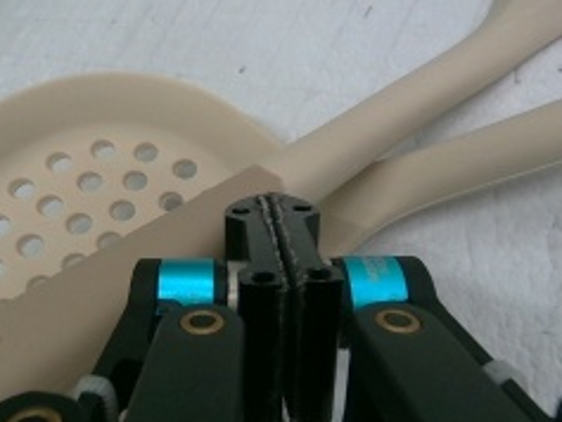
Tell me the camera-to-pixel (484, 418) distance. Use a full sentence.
In camera coordinates, pixel (484, 418) has a depth of 5.5cm.
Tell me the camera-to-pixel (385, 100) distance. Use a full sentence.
In camera coordinates, pixel (385, 100) has a depth of 12.3cm.
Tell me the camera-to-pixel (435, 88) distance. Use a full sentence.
In camera coordinates, pixel (435, 88) has a depth of 13.4cm.
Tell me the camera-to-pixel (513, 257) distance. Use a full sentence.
In camera coordinates, pixel (513, 257) has a depth of 12.0cm.
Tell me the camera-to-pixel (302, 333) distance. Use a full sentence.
In camera coordinates, pixel (302, 333) has a depth of 7.5cm.
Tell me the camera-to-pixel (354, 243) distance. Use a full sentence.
In camera coordinates, pixel (354, 243) has a depth of 11.1cm.
